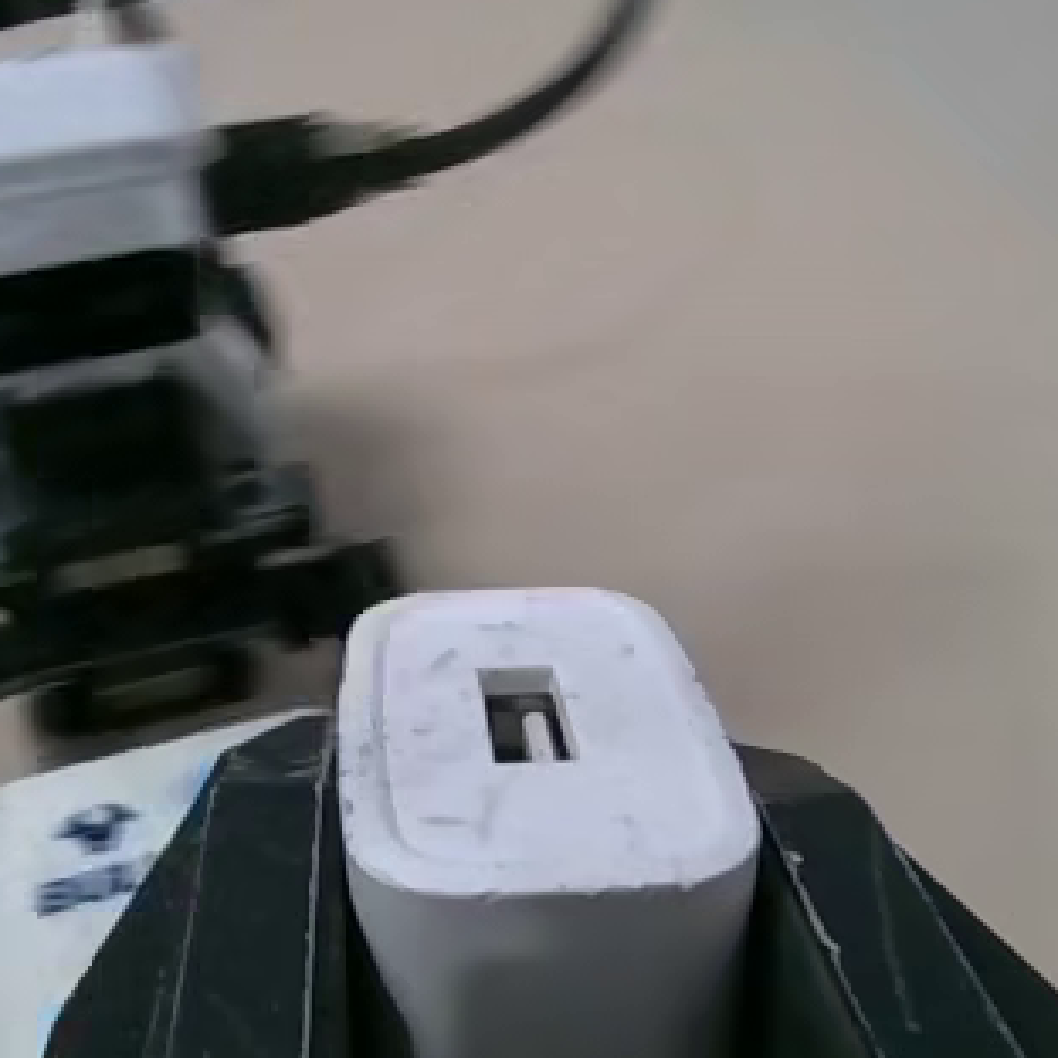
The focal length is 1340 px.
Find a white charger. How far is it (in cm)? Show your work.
Location: (547, 812)
Edge pixels: (391, 998), (730, 998)
Apparent size = 730 − 391 = 339 px
Physical size ≈ 1.8 cm
Depth = focal length × physical size ÷ apparent size = 1340 × 1.8 ÷ 339 = 7.1 cm
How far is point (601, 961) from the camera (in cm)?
6.7
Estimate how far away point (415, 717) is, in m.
0.077
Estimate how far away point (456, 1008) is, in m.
0.068
